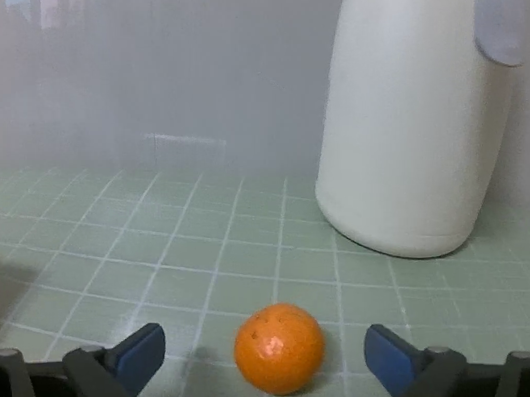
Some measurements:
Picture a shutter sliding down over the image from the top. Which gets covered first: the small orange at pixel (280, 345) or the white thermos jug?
the white thermos jug
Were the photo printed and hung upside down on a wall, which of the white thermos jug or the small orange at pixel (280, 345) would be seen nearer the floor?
the white thermos jug
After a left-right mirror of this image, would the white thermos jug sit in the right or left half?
left
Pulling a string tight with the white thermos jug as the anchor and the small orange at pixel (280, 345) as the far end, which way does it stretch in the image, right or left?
left
